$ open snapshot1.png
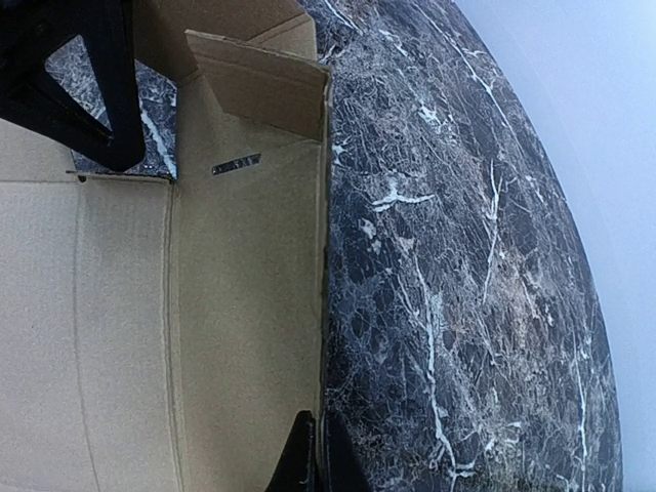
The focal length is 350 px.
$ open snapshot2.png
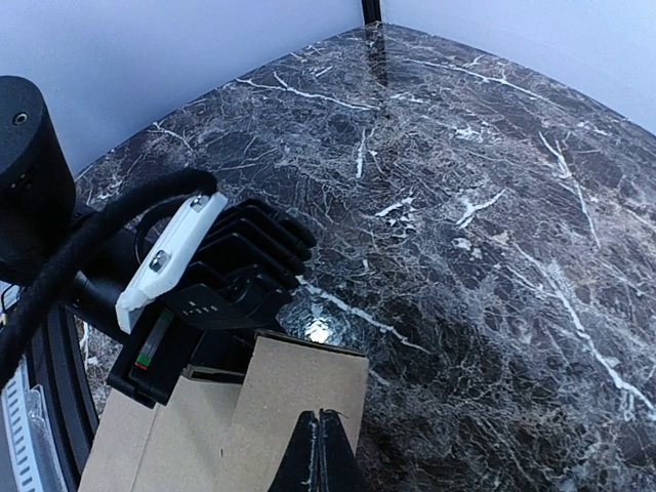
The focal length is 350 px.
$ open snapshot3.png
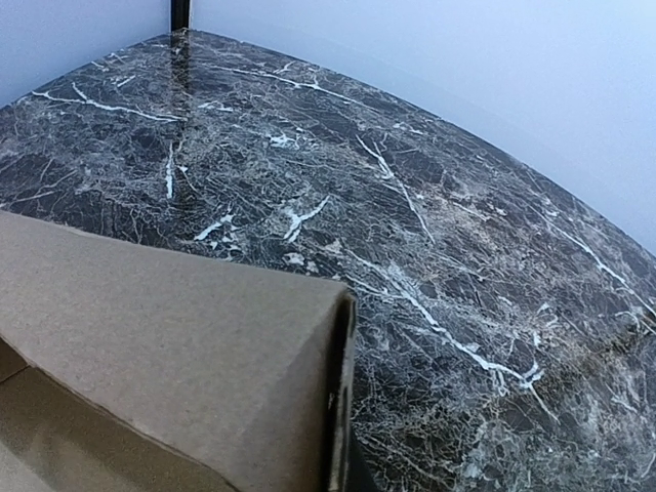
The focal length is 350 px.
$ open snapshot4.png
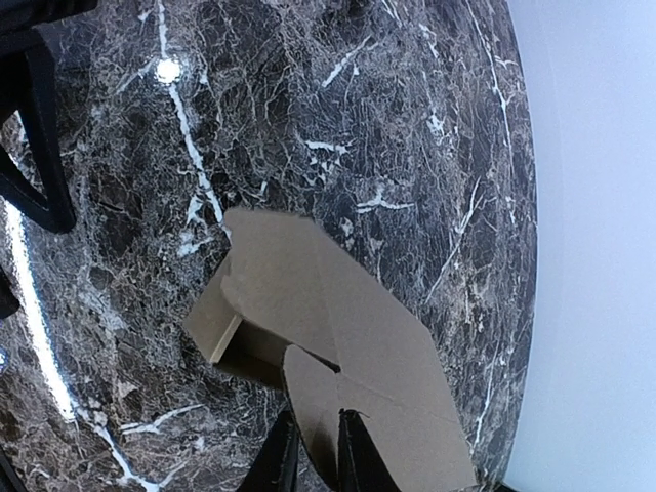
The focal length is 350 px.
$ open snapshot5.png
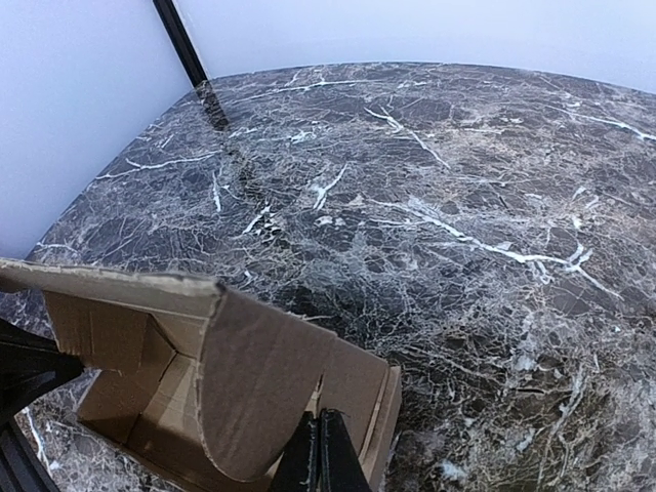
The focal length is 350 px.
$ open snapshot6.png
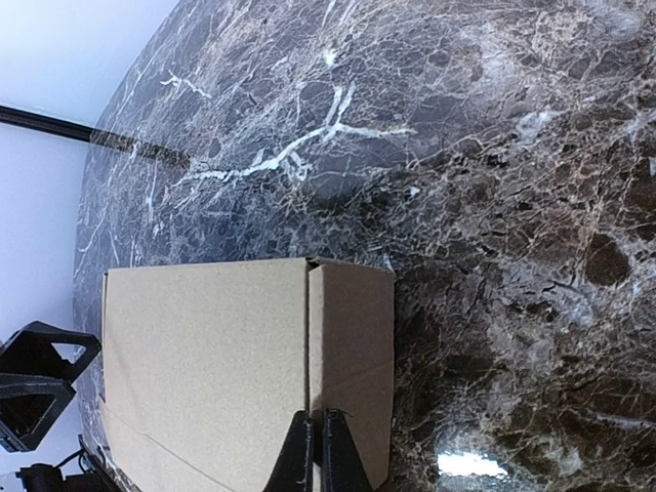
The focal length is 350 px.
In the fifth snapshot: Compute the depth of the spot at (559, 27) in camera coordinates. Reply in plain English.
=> Maybe 0.368 metres.
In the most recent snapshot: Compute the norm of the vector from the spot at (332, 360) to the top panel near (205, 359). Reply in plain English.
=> Around 0.055 metres.
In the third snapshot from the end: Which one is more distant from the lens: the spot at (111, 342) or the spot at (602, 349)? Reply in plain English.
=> The spot at (602, 349) is farther.
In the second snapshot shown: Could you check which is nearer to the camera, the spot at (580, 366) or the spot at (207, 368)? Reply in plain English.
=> The spot at (207, 368) is closer to the camera.
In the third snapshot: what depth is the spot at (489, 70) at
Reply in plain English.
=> I'd estimate 0.442 metres.
